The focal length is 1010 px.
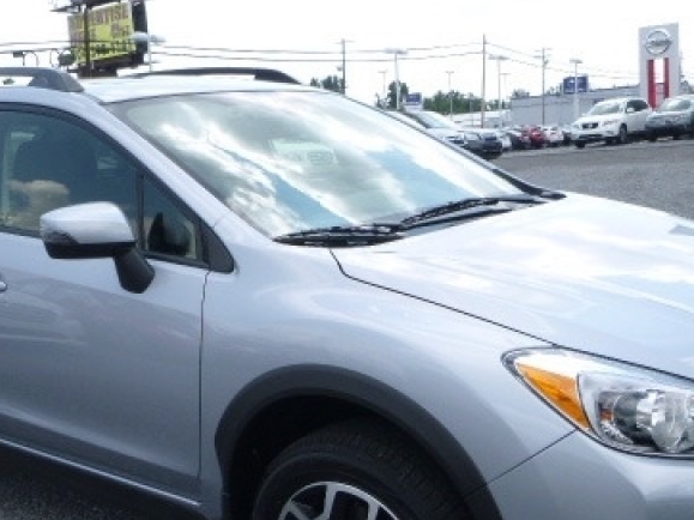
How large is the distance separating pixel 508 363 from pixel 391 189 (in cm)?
124

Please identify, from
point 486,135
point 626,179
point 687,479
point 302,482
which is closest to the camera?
point 687,479

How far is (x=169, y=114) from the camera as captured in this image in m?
3.36

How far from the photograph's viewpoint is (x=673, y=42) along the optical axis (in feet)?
178

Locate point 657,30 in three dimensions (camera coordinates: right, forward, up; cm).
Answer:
(1640, 5381, 1211)

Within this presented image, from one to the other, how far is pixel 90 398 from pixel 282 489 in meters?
0.81

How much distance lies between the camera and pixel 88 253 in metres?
2.80

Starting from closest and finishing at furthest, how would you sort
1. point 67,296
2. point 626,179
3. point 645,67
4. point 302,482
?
point 302,482 < point 67,296 < point 626,179 < point 645,67

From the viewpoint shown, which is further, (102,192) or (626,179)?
(626,179)

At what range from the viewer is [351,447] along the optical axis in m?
2.47

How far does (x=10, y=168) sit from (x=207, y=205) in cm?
106

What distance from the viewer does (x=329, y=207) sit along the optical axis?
310 cm

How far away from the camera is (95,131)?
3.26 m

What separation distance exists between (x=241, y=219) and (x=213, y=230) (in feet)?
0.28

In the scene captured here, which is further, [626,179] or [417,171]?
[626,179]

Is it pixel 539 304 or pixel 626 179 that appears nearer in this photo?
pixel 539 304

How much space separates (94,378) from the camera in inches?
121

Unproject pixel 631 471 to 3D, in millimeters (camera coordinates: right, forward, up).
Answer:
(596, 2104, -444)

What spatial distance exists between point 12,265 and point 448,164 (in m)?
1.64

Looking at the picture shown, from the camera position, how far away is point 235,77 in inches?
160

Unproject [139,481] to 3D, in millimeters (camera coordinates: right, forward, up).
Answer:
(-635, 3058, -677)

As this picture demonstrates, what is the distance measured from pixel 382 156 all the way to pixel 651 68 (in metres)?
55.0

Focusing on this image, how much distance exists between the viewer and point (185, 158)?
3.10 m
